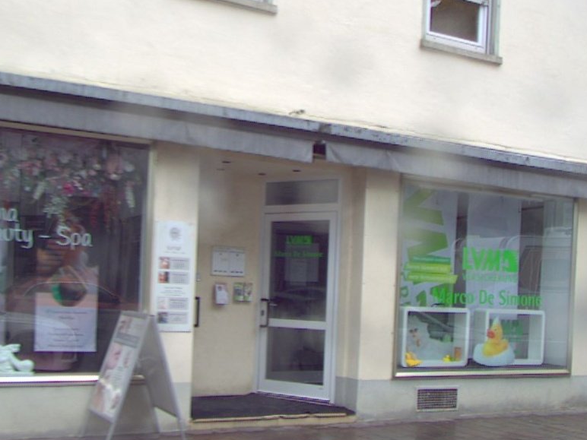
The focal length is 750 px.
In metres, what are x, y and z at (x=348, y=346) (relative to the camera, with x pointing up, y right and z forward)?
(-1.33, 0.59, 8.14)

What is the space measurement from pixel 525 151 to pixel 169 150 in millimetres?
4276

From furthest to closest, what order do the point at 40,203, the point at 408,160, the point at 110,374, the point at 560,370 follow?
the point at 560,370 → the point at 408,160 → the point at 40,203 → the point at 110,374

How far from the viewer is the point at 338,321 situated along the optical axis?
8291 millimetres

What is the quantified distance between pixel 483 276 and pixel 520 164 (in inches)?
56.3

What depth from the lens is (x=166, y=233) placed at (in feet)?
22.9

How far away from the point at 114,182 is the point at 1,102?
1.37 meters

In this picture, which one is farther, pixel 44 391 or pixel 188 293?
pixel 188 293

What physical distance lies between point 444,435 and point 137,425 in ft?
12.1

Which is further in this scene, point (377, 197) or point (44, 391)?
point (377, 197)

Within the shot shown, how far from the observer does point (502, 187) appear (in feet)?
31.7

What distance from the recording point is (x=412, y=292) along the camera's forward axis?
29.9 ft

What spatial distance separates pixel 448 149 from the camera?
28.0 feet

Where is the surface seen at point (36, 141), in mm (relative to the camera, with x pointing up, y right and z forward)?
(691, -2357, 6798)

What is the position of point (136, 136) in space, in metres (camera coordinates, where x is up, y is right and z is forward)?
(0.74, -1.46, 6.91)

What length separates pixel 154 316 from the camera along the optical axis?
685cm

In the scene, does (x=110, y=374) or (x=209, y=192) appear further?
(x=209, y=192)

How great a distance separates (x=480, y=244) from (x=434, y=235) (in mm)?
537

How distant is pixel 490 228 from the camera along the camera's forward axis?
32.2ft

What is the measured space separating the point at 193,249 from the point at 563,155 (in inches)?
187

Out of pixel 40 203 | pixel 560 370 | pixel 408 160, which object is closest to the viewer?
pixel 40 203

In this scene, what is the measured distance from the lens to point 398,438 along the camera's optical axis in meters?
8.15

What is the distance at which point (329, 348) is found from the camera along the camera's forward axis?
8.32 metres
